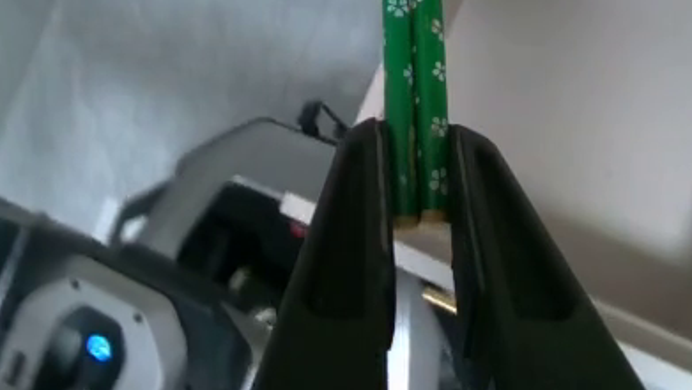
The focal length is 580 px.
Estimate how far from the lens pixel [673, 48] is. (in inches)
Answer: 22.7in
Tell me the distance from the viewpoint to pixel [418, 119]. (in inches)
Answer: 5.7in
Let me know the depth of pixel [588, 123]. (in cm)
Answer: 60.8cm
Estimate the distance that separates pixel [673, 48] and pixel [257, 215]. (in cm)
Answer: 56.2cm
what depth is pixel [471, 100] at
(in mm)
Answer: 630mm
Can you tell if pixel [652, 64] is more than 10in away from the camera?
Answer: yep
